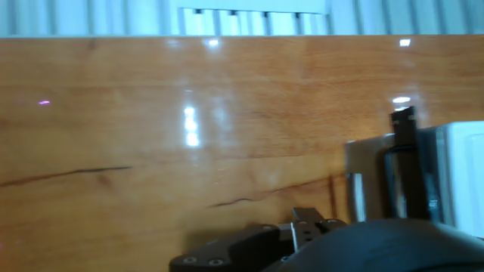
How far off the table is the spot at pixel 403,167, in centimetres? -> about 16 cm
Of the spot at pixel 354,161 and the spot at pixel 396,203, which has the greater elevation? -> the spot at pixel 396,203
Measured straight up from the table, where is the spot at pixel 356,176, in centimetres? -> about 4 cm
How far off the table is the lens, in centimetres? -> about 44 cm
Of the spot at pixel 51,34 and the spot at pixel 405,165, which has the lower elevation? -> the spot at pixel 51,34
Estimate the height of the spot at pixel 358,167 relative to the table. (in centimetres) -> about 4 cm
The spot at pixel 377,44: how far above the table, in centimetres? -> about 0 cm
